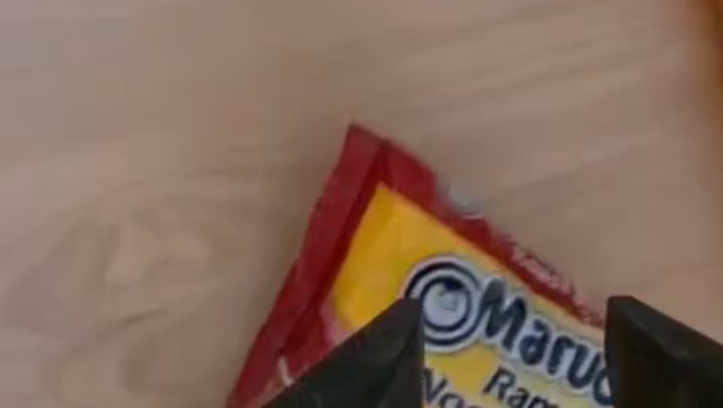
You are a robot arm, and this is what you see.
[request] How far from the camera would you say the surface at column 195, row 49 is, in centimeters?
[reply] Around 16.6 centimeters.
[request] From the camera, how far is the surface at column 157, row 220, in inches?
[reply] That's 7.0 inches.
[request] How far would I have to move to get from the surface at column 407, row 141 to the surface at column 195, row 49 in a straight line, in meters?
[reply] It comes to 0.057 meters.
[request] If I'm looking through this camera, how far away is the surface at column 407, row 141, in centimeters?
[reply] The camera is 18.0 centimeters from the surface at column 407, row 141.
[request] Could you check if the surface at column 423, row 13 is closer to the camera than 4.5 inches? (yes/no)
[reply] No
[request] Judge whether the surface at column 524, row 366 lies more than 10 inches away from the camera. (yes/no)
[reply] No
